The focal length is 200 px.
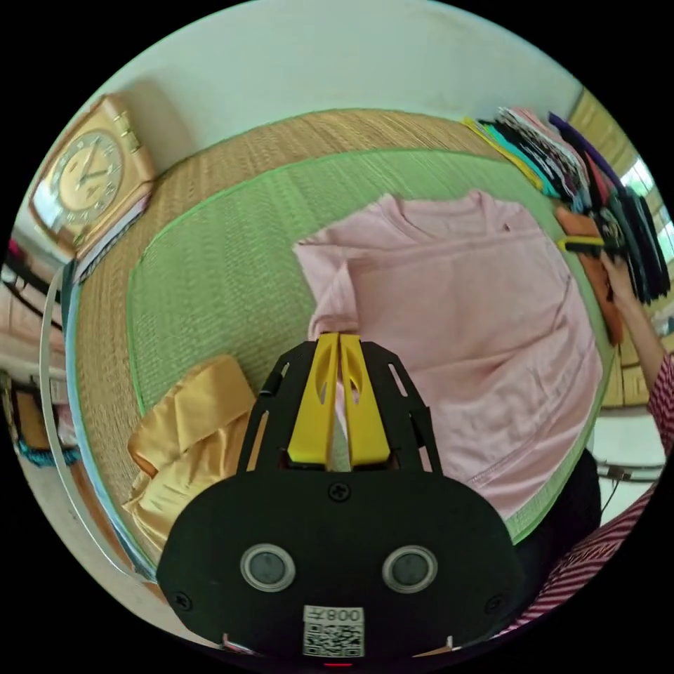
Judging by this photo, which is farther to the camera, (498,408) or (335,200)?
(335,200)

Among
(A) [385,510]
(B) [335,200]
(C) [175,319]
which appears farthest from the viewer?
(B) [335,200]

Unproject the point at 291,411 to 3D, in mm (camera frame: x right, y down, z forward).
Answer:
(-20, 27, 75)

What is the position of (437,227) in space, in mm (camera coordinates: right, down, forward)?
(141, -170, 240)

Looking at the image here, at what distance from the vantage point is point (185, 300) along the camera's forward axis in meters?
0.213

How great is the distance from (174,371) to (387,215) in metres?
0.349

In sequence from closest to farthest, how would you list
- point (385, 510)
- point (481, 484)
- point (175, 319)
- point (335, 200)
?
point (385, 510), point (481, 484), point (175, 319), point (335, 200)

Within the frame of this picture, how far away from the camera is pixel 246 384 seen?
17.6 centimetres

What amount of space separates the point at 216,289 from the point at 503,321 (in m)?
0.384

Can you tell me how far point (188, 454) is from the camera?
12.5 centimetres

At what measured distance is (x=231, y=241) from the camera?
228 mm

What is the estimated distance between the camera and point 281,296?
0.219 metres

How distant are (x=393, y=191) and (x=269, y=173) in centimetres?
21.0

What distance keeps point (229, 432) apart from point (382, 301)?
0.201 meters

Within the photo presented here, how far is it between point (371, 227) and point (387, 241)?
0.030 m

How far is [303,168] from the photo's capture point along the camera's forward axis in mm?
253

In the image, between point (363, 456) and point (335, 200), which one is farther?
point (335, 200)

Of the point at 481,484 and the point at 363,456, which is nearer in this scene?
the point at 363,456

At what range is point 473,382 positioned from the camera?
0.197m

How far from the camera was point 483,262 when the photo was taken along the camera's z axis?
0.233 meters

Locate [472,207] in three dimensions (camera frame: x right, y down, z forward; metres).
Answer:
(0.234, -0.243, 0.255)

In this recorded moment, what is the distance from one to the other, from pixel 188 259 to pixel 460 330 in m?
0.382

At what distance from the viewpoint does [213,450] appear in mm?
138
